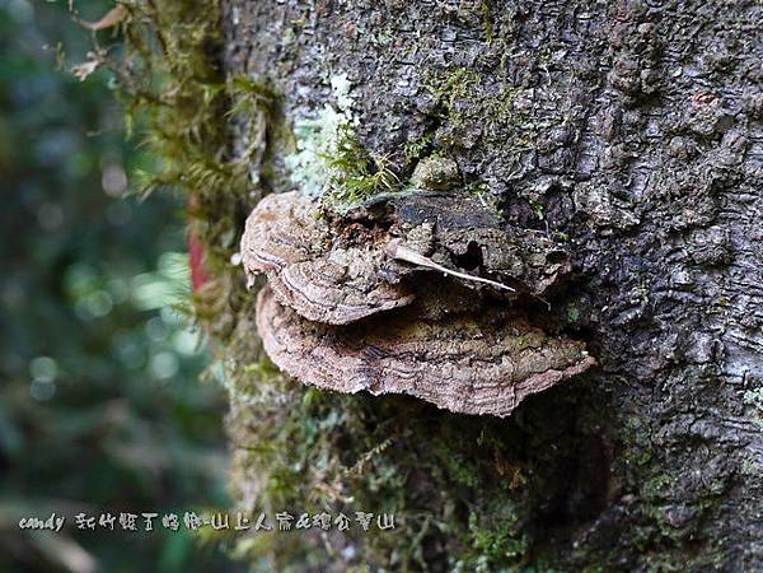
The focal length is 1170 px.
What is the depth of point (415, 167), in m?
0.350
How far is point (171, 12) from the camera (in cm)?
41.1
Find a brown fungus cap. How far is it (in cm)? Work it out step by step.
Position in the image: (422, 355)
Opposite edges: (262, 340), (588, 368)
Size in pixels = √((588 - 262)² + (368 - 340)²) = 327 px
True size ≈ 9.2 cm
Distance = focal length × true size / size in pixels = 1170 × 9.2 / 327 = 32.9 cm
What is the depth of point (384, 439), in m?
0.380
